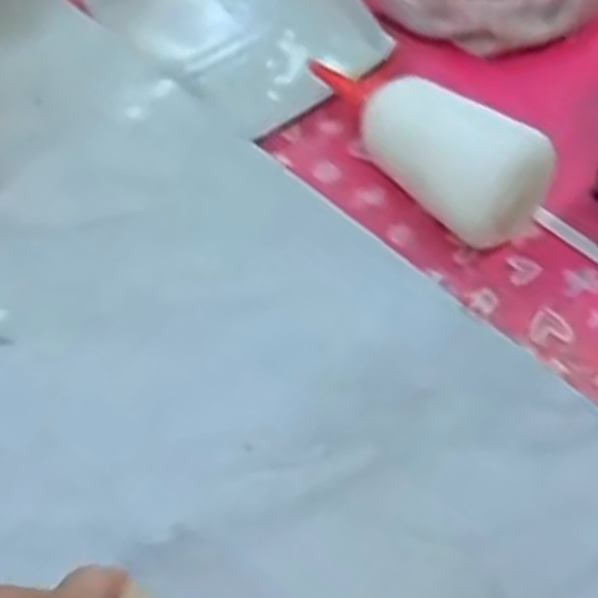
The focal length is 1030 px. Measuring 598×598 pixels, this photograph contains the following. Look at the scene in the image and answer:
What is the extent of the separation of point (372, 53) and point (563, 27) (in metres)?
0.12

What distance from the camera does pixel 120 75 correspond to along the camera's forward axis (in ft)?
2.04

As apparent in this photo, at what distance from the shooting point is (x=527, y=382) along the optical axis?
0.50 m

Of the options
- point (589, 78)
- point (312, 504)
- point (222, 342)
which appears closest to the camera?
point (312, 504)

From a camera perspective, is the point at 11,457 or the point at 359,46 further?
the point at 359,46

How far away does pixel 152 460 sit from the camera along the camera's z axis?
1.574ft

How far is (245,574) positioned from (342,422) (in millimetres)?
90

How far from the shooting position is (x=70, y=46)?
2.054 ft

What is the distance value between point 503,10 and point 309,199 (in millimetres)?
190

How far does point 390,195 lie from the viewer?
59.0cm

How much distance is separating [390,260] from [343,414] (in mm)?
97

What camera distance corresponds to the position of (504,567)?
0.45 m

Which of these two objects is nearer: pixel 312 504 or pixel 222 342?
pixel 312 504

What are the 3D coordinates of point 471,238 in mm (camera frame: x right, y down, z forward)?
(90, -31, 549)

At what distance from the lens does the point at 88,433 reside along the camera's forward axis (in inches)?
19.16

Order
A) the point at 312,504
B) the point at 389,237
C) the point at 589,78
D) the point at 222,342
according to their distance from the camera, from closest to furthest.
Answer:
the point at 312,504 → the point at 222,342 → the point at 389,237 → the point at 589,78

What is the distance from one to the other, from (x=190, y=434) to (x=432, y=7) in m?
0.32

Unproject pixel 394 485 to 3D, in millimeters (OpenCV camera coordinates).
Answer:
(45, 87, 475)

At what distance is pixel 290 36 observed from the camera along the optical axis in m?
0.67

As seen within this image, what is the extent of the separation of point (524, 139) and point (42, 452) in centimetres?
28.9

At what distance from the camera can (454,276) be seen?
0.55 metres

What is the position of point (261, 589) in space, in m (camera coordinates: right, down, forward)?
(-0.017, 0.127, 0.441)

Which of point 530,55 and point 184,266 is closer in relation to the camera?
point 184,266
